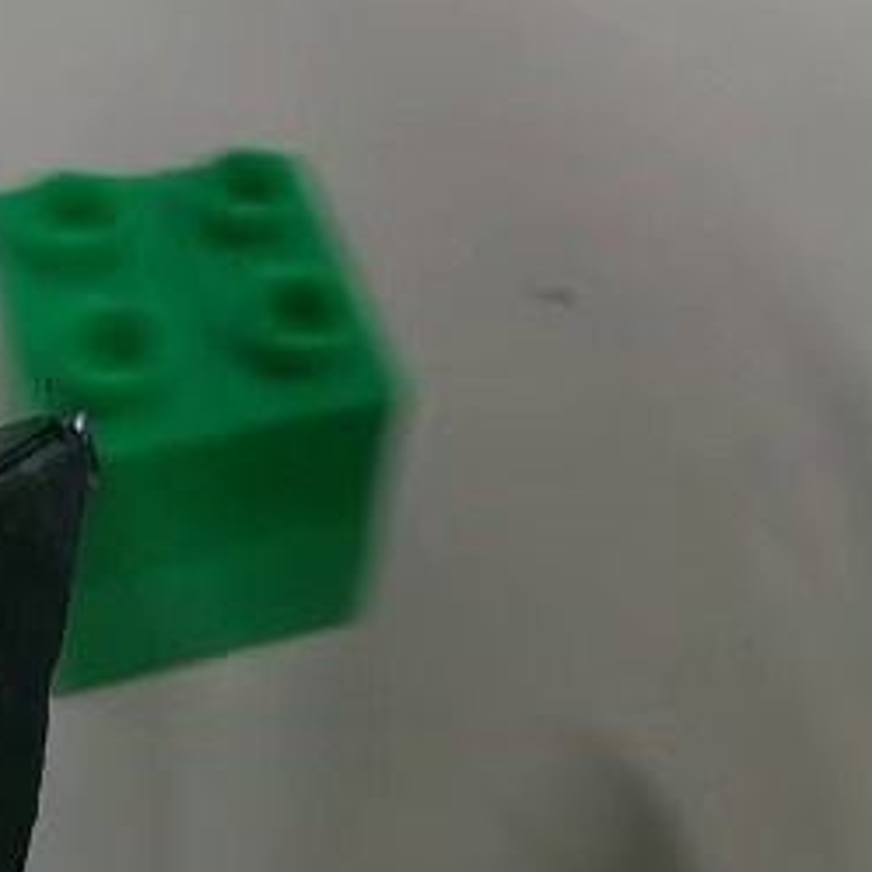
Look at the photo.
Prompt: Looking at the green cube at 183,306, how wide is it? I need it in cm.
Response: 2.6 centimetres

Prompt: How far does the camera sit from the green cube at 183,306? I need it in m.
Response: 0.124 metres

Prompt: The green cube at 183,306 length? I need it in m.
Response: 0.047 metres

